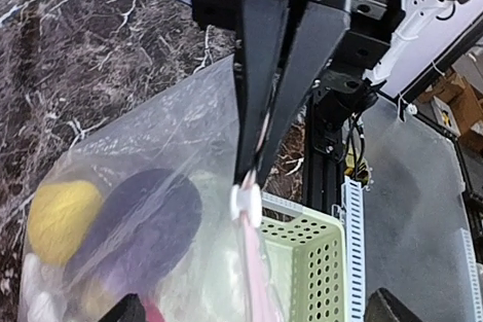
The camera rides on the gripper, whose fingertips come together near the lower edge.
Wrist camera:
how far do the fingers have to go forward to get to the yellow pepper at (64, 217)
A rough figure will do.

12 cm.

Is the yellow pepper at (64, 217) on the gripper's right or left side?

Left.

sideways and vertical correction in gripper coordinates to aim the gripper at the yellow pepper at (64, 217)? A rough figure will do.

14 cm left; 7 cm down.

